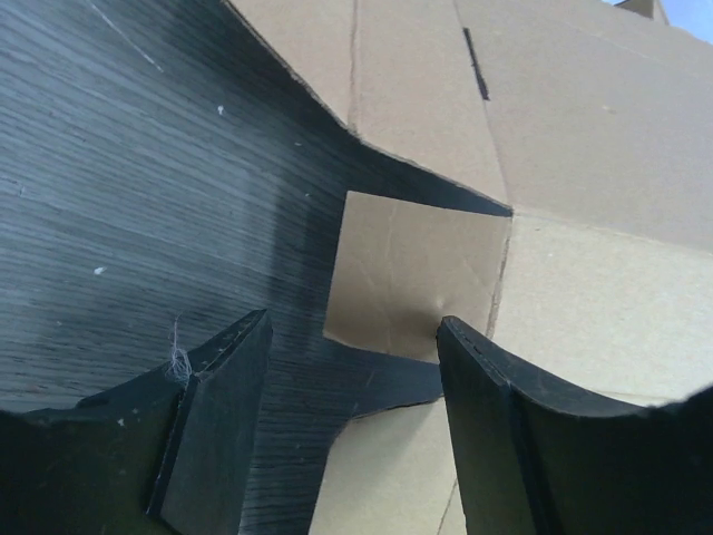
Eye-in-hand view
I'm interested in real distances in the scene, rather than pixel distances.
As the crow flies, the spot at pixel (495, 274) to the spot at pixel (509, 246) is 0.5 inches.
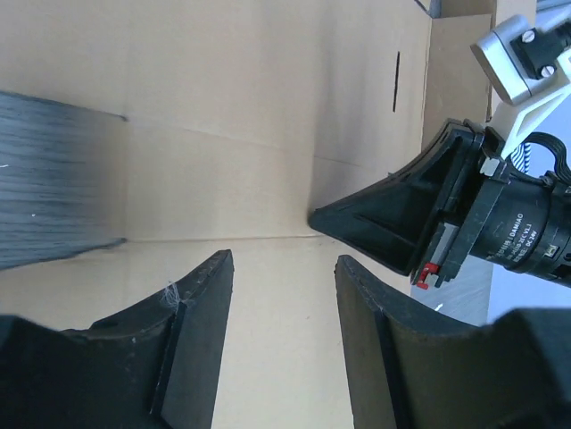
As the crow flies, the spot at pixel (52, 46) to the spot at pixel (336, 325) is 11.0 inches.
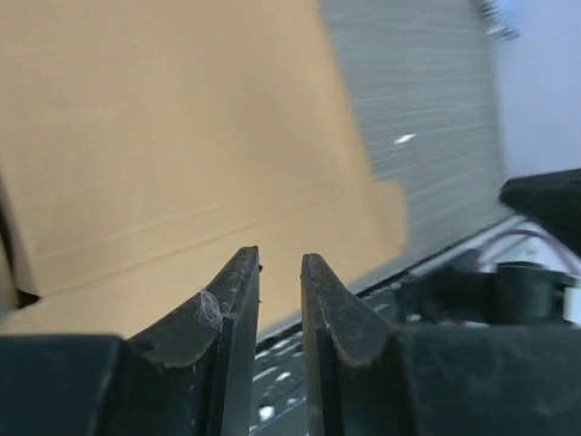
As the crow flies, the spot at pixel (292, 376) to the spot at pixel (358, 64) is 13.0 inches.
